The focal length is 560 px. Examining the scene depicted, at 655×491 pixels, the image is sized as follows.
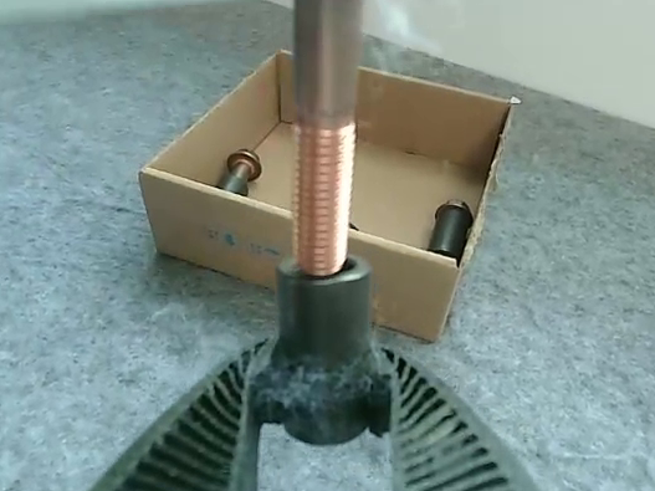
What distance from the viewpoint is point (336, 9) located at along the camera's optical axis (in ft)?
0.271

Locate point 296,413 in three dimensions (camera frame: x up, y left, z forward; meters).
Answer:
(-0.031, 0.006, 0.104)

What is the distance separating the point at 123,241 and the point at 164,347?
78 mm

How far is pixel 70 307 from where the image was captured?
10.72 inches

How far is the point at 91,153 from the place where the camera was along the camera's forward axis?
1.204ft

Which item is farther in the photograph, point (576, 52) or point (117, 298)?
point (576, 52)

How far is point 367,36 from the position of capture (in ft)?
1.710

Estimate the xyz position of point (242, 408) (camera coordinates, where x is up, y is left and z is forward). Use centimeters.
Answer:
(-2.9, 1.5, 10.1)

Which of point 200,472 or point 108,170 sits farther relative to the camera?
point 108,170

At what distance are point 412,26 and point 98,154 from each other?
287mm

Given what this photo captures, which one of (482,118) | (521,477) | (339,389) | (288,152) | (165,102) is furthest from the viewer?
(165,102)

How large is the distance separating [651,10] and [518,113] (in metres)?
0.110

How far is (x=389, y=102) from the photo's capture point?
346 millimetres

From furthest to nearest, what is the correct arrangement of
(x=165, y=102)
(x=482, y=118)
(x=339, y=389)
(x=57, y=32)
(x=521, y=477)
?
(x=57, y=32)
(x=165, y=102)
(x=482, y=118)
(x=339, y=389)
(x=521, y=477)

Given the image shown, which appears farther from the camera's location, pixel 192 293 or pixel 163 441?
pixel 192 293

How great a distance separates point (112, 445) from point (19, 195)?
18.0 centimetres

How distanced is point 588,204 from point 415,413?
0.955 feet

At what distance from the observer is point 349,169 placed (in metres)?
0.094

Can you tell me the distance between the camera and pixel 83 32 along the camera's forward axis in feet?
1.643

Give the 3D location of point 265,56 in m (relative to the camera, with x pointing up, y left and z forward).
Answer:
(0.161, 0.053, 0.482)

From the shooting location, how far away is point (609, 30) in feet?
1.312

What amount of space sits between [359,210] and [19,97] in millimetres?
269

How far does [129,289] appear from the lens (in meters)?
0.282
